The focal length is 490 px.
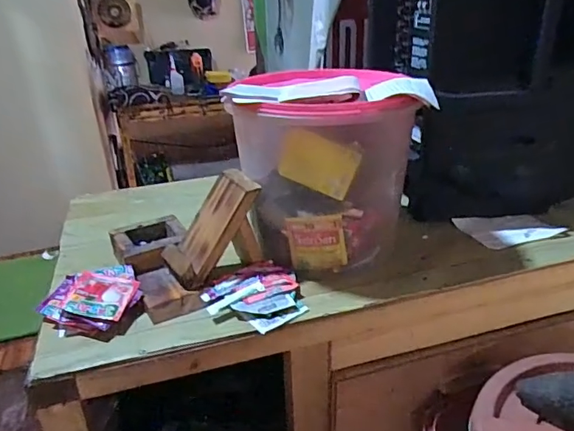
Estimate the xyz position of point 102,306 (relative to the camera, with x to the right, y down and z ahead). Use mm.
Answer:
(-220, 108, 582)

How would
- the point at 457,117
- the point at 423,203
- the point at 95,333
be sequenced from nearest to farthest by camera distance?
the point at 95,333, the point at 457,117, the point at 423,203

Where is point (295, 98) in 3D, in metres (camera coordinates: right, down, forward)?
(0.009, -0.134, 0.560)

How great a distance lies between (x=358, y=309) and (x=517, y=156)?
0.336 meters

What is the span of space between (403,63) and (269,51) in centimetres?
76.4

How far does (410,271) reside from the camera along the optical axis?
2.219 ft

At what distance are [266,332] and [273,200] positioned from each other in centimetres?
17.1

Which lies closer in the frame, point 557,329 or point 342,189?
point 342,189

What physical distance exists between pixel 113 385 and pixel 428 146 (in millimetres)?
530

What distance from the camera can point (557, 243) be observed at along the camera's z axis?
70.9 centimetres

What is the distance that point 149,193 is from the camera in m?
0.906

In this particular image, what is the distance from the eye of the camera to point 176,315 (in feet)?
1.951

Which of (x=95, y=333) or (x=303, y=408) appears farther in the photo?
(x=303, y=408)

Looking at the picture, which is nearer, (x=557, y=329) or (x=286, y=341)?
(x=286, y=341)

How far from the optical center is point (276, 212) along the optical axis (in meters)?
0.644

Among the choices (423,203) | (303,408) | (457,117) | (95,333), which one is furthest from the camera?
(423,203)

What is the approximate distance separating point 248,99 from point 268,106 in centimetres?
2.7

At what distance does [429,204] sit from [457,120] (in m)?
0.138

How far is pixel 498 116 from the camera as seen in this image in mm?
689

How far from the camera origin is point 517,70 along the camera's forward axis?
0.662m

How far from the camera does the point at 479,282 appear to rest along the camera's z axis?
63.6 centimetres

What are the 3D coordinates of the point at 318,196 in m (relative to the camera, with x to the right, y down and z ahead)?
(0.040, -0.024, 0.619)

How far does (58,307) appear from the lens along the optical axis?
1.956 ft
